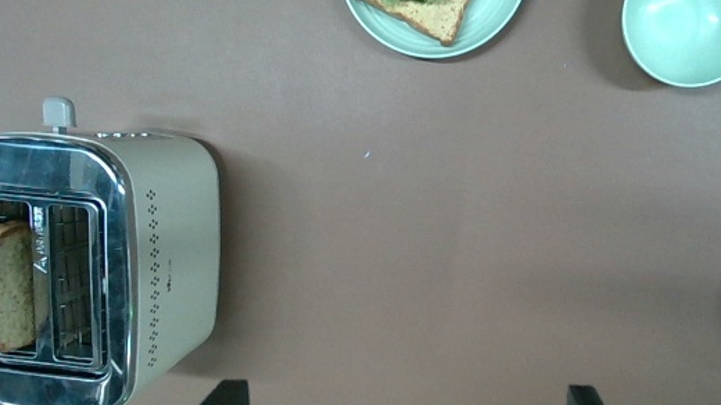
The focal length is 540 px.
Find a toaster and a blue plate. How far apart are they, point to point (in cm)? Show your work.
Toaster: pixel (119, 205), depth ≈ 44.0 cm
Blue plate: pixel (495, 3), depth ≈ 55.4 cm
Offset in the image plane ≈ 38.4 cm
Depth offset = 55.4 − 44.0 = 11.4 cm
Distance = √(offset in the image plane² + depth offset²) = √(38.4² + 11.4²) = 40.1 cm
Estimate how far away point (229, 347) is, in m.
0.64
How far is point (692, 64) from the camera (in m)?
0.55
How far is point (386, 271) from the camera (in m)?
0.62
